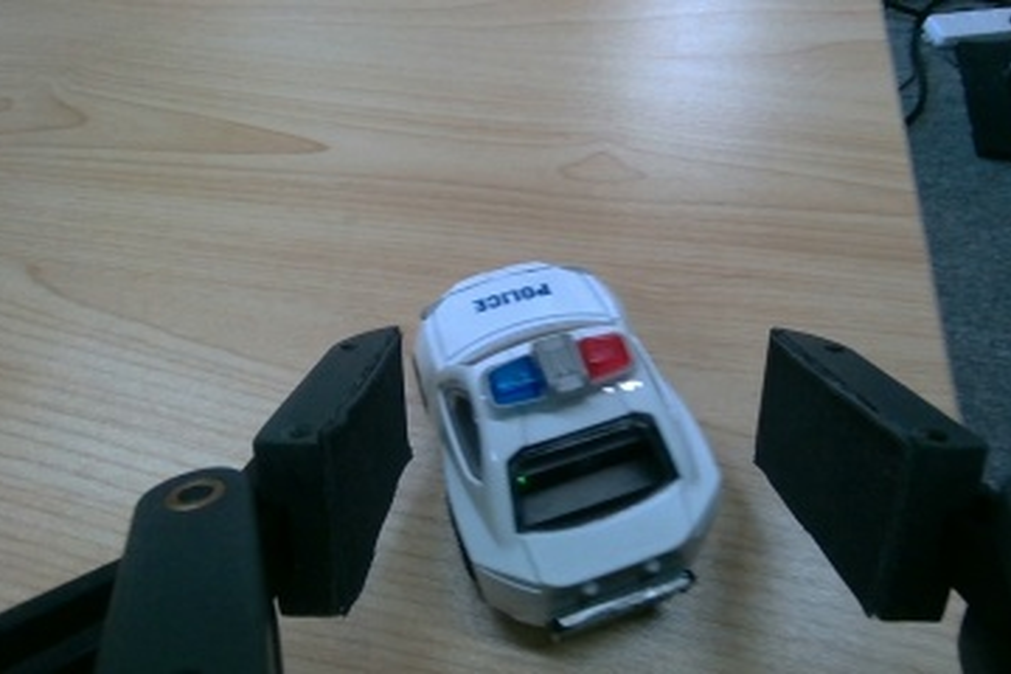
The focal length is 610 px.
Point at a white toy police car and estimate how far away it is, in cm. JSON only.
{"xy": [568, 433], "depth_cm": 8.5}
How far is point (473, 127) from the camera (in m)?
0.166
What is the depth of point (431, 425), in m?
0.104
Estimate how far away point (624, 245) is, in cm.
14.4
